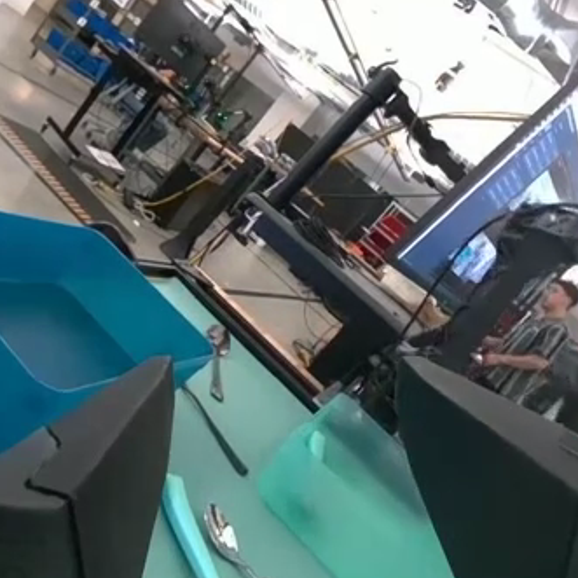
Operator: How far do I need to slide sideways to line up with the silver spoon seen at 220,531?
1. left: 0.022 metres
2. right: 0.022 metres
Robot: 1
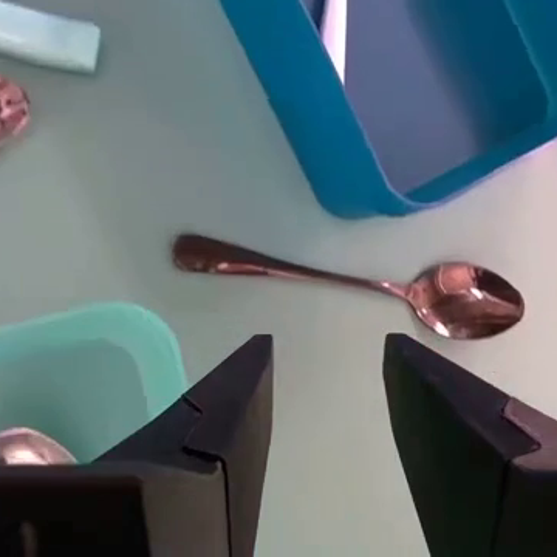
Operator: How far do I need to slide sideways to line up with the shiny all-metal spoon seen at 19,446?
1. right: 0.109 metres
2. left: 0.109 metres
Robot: 2
